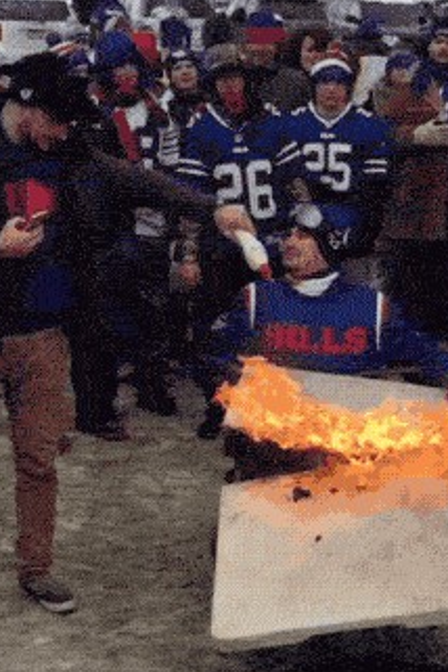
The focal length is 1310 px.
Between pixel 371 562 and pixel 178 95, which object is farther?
pixel 178 95

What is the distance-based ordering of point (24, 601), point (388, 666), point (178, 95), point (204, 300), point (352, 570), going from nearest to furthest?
point (352, 570), point (388, 666), point (24, 601), point (204, 300), point (178, 95)

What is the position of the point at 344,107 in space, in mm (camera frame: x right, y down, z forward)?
(705, -1337, 7605)

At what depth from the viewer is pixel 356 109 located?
25.1 ft

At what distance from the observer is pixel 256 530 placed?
415 cm

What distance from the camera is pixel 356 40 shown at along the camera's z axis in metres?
14.7

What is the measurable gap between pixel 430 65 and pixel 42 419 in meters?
4.95

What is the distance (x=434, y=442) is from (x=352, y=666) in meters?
0.88

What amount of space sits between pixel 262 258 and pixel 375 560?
1.80 meters

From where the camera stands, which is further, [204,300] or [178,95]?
[178,95]

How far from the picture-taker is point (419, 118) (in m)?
8.99

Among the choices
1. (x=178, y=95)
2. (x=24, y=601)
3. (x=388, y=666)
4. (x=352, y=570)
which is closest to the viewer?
(x=352, y=570)

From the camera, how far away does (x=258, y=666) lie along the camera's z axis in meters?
4.77

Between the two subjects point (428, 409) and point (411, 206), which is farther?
point (411, 206)

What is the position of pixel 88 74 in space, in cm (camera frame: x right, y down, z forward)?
(-92, -179, 898)

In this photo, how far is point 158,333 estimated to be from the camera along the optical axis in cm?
816

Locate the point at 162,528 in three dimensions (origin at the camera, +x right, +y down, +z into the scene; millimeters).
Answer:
(-289, 904, 6164)

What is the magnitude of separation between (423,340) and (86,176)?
1.92m

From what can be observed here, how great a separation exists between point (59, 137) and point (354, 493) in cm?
177

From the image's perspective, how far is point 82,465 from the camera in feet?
22.9

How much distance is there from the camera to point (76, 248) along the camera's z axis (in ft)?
16.9

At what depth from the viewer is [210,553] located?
5805 millimetres

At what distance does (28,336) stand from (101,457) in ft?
7.08
